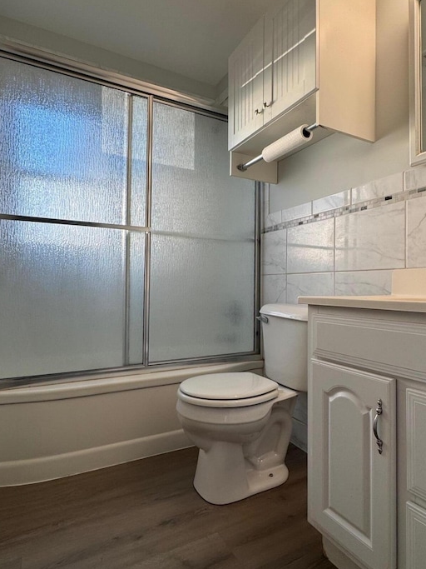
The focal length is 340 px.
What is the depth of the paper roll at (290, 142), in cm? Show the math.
Edge pixels: (263, 159), (312, 130)
Actual size ≈ 24.6 cm
Size in the image = √((312 - 263)² + (159 - 130)²) = 57 px
Depth = focal length × actual size / size in the image = 340 × 24.6 / 57 = 146.7 cm
